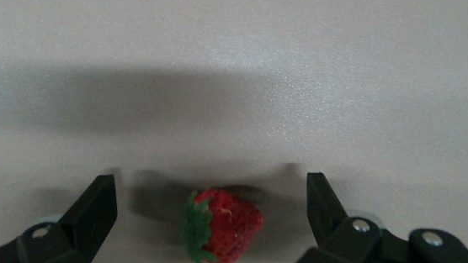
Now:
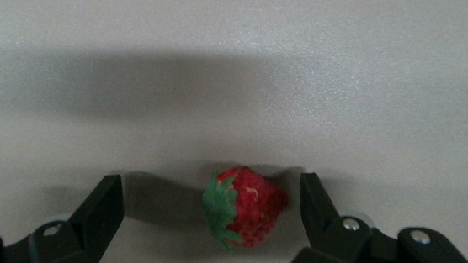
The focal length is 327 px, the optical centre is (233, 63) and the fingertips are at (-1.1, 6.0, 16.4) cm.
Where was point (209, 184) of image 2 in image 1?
[187, 204]
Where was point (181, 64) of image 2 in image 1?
[170, 80]
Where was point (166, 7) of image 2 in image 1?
[160, 19]
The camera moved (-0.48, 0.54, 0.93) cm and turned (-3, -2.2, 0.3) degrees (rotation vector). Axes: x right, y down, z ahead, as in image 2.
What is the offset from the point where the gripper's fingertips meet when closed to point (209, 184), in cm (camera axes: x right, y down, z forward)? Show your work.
In image 1: (187, 204)
Lens distortion: small
Without the rotation = (187, 204) rotated by (3, 2.2, -0.3) degrees = (201, 184)
Disparity in x = 201 - 209 = -8 px, too small to triangulate
Estimated depth: about 13.7 cm
Right of the camera = (x - centre x) * depth / focal length = (209 - 233) * 13.7 / 327 = -1.0 cm
Down from the camera = (y - centre y) * depth / focal length = (184 - 63) * 13.7 / 327 = 5.1 cm
Offset = (right, down, depth) - fingertips = (-1.0, 5.1, 13.7) - (-1.1, 6.0, 16.4) = (0.1, -0.9, -2.7) cm
Between the fingers? maybe
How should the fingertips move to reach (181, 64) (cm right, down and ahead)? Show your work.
In image 1: (170, 80)
Lens distortion: too large to triangulate
Estimated depth: about 15.3 cm
Right of the camera = (x - centre x) * depth / focal length = (181 - 233) * 15.3 / 327 = -2.4 cm
Down from the camera = (y - centre y) * depth / focal length = (64 - 63) * 15.3 / 327 = 0.0 cm
Offset = (right, down, depth) - fingertips = (-2.4, 0.0, 15.3) - (-1.1, 6.0, 16.4) = (-1.3, -6.0, -1.1) cm
Between the fingers? no
